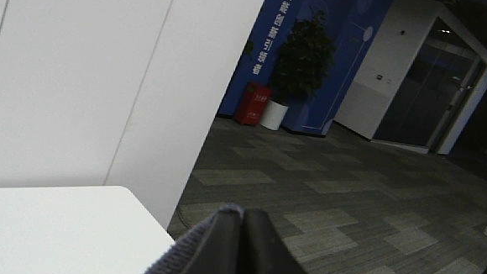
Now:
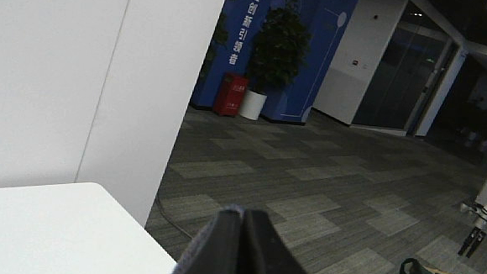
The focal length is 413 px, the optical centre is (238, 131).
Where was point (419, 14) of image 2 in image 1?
[447, 31]
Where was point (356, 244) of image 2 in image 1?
[373, 261]
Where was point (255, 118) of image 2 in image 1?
[276, 128]
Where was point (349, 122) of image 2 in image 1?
[370, 137]
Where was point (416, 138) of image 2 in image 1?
[439, 156]
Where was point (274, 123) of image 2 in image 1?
[295, 135]
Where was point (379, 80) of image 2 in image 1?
[403, 96]
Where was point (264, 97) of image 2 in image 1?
[285, 108]
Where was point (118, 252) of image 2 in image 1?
[145, 255]
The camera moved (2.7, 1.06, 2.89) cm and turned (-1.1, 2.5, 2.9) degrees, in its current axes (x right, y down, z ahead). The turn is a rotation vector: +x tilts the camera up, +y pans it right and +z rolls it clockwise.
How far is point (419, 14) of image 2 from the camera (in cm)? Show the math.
Match in image 1: (447, 31)
Lens distortion: small
With the camera's turn undone = (447, 31) rotated by (1.1, -2.5, -2.9) degrees = (420, 15)
Disparity in x = 420 - 419 = 1 px, too small to triangulate
Depth by eye ≈ 705.0 cm
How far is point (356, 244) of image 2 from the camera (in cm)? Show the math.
Match in image 1: (373, 261)
Lens distortion: small
With the camera's turn undone = (373, 261) rotated by (1.1, -2.5, -2.9) degrees = (359, 244)
Disparity in x = 359 - 356 = 3 px, too small to triangulate
Depth by eye ≈ 319.3 cm
